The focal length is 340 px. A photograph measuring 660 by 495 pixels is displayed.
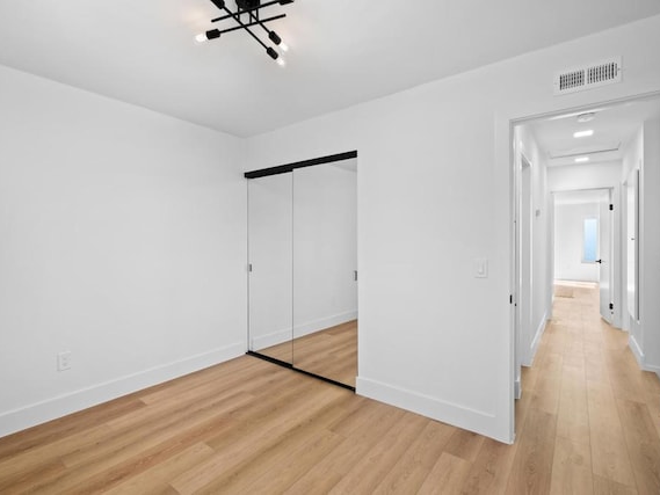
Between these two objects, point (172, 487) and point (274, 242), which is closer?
point (172, 487)

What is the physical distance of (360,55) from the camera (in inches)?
87.6

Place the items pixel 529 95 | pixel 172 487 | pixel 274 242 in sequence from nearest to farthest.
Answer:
1. pixel 172 487
2. pixel 529 95
3. pixel 274 242

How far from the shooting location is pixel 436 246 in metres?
2.59

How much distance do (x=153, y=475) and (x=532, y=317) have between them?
13.0 feet

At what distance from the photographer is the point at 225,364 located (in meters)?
3.68

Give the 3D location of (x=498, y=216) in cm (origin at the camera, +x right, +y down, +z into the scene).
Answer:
(115, -21, 232)

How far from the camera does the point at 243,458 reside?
2.11 metres

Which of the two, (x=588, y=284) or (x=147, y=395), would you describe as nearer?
(x=147, y=395)

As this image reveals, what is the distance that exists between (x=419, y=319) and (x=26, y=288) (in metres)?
2.97

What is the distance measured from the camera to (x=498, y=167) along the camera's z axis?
7.62 feet

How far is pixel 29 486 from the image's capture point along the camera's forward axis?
6.07 feet

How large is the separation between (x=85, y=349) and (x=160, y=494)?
1.51 meters

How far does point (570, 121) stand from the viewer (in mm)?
3458

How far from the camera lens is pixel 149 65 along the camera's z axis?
233 cm

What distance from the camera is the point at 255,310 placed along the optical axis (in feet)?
13.2

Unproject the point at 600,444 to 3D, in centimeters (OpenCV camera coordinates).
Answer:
(179, 131, 228)

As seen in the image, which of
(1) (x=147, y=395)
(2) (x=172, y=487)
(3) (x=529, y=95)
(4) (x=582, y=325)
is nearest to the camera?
(2) (x=172, y=487)

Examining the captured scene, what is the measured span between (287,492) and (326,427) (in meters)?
0.68

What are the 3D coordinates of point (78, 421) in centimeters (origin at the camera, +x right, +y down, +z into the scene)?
(-193, 133, 251)

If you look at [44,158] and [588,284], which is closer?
[44,158]

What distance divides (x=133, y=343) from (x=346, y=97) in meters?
2.90

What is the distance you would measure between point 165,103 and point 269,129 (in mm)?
1072
